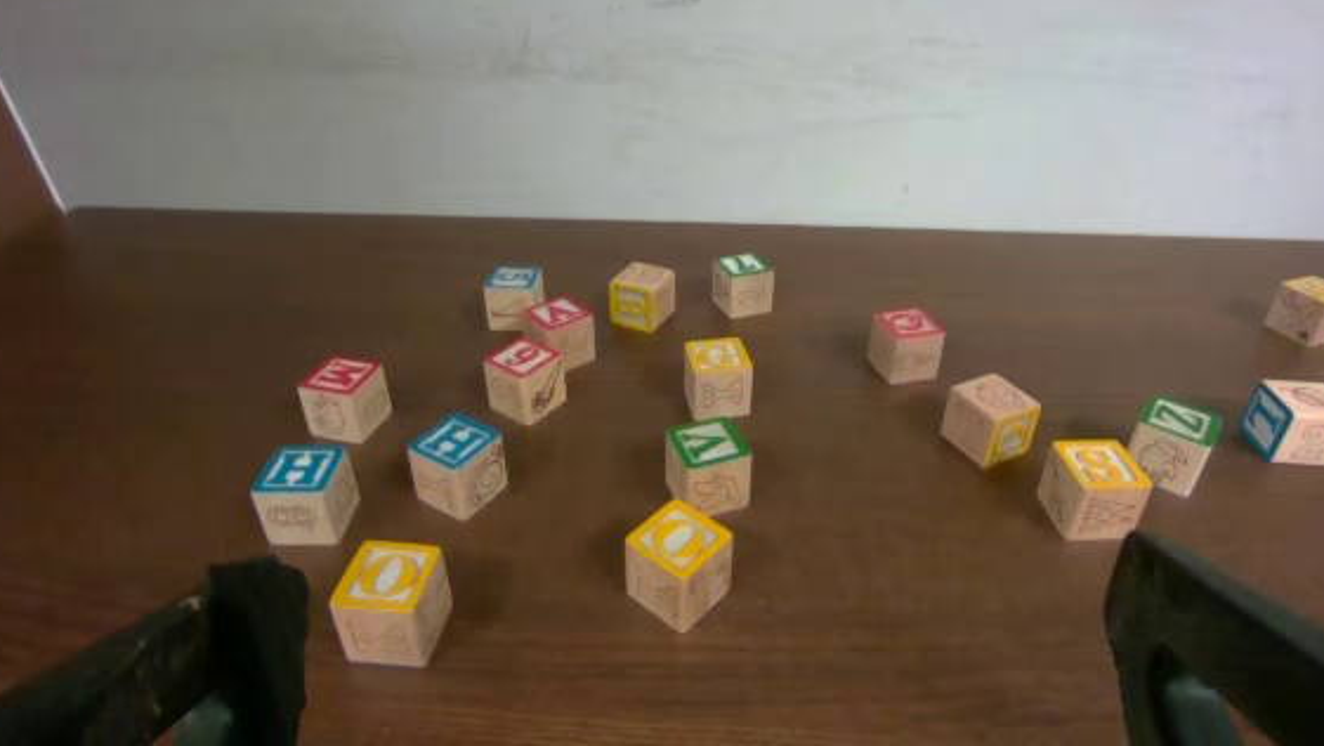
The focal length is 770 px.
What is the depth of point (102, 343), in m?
0.47
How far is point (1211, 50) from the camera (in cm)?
55.4
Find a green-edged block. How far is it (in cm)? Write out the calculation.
Pixel: (711, 442)
Endpoints: (676, 449), (743, 436)
Size in pixels = sqrt((743 - 676)^2 + (449 - 436)^2) = 68 px
Physical size ≈ 3.1 cm
Distance from the camera = focal length * physical size / size in pixels = 770 * 3.1 / 68 = 35.1 cm
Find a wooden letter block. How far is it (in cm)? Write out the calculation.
Pixel: (307, 499)
Endpoints: (305, 447), (305, 544)
Size in pixels = 544 - 447 = 97 px
Physical size ≈ 4.1 cm
Distance from the camera = focal length * physical size / size in pixels = 770 * 4.1 / 97 = 32.5 cm
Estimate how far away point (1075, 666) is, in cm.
28.0
